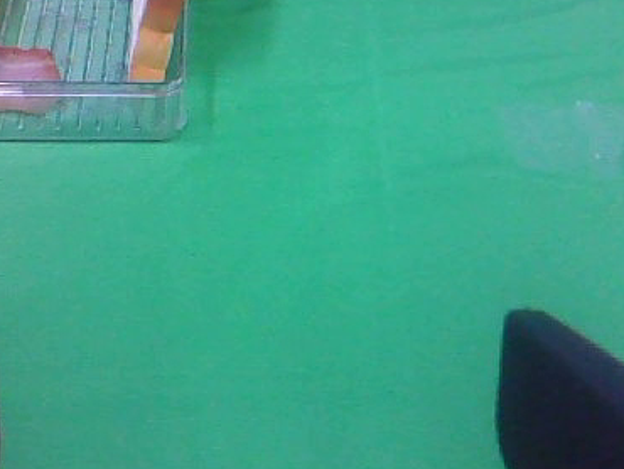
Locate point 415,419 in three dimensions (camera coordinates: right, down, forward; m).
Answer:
(0.044, 0.079, 0.378)

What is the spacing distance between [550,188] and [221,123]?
0.18 m

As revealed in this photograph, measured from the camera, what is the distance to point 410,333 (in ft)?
1.31

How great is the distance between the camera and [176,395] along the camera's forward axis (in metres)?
0.37

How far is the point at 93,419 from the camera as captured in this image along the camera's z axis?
1.192 ft

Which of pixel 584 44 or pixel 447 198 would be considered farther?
pixel 584 44

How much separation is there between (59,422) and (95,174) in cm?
13.5

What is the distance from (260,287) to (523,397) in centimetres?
29.5

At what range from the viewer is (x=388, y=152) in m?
0.46

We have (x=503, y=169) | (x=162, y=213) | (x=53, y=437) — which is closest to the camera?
(x=53, y=437)

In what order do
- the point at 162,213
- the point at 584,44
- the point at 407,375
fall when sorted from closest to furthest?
1. the point at 407,375
2. the point at 162,213
3. the point at 584,44

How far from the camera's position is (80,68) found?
47.9cm

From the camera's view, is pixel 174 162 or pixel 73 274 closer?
pixel 73 274

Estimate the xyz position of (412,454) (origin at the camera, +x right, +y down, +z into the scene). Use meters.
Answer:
(0.041, 0.091, 0.369)

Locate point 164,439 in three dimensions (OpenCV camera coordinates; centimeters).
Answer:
(-6.3, 8.6, 36.1)

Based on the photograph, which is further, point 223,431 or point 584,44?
point 584,44

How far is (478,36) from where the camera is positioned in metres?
0.52

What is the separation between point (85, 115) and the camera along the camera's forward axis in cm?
44.7

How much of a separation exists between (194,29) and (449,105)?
16.0cm

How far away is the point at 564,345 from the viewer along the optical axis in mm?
108

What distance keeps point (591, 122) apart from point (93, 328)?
0.969ft

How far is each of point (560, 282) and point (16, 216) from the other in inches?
10.64

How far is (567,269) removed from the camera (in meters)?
0.43
